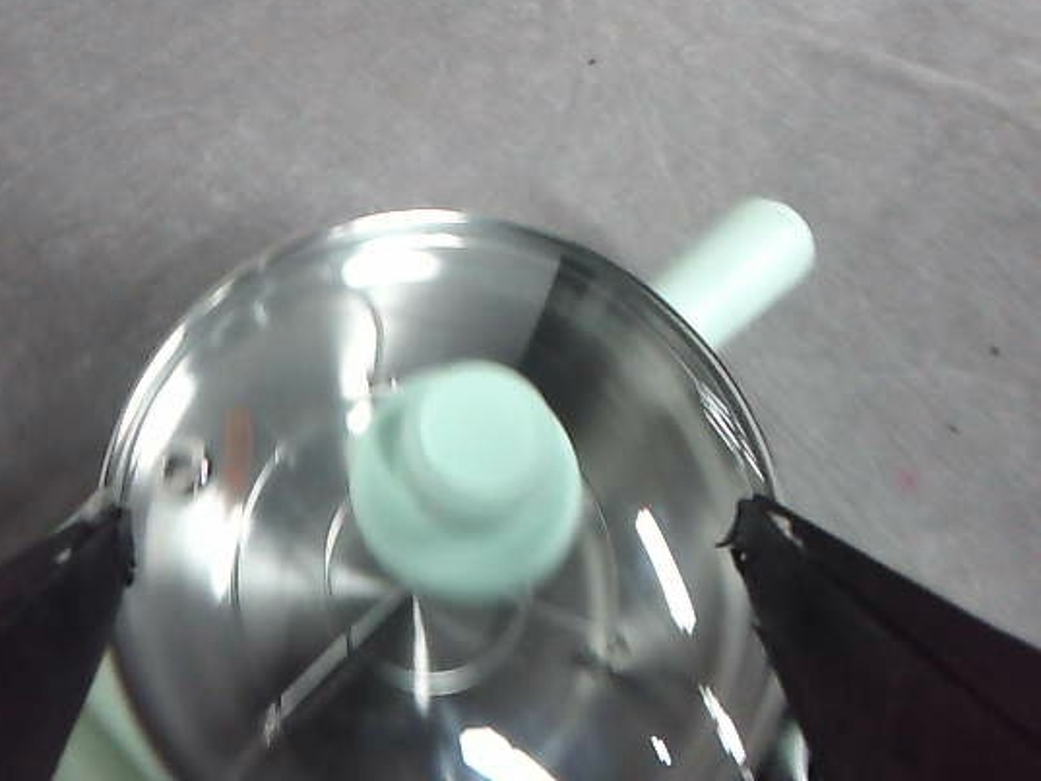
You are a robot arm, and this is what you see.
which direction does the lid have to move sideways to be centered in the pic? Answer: right
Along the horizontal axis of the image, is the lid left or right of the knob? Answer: left
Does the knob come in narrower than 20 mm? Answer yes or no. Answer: no
